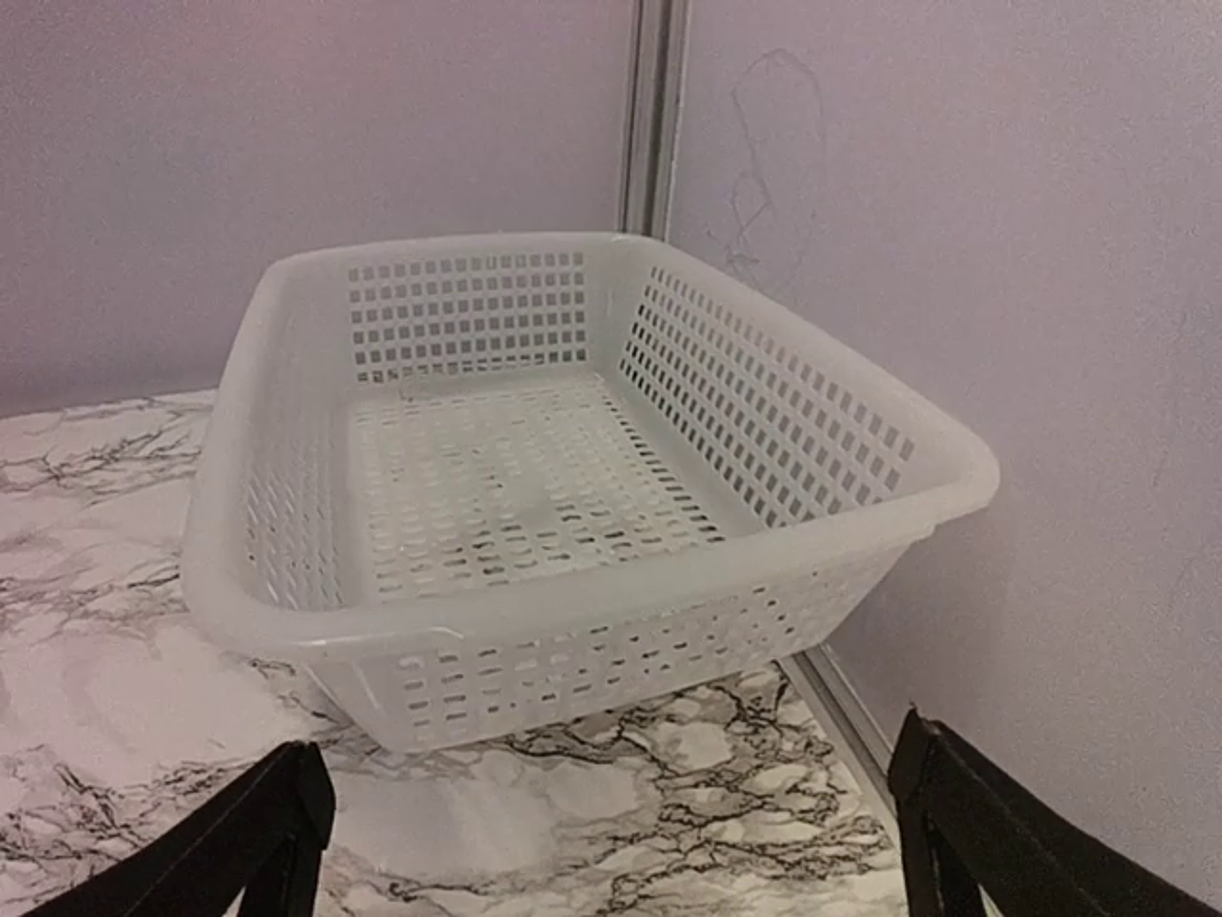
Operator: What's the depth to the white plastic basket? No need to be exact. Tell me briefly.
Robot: Approximately 36 cm.
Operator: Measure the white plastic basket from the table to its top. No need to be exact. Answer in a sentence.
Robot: It's 11 cm tall.
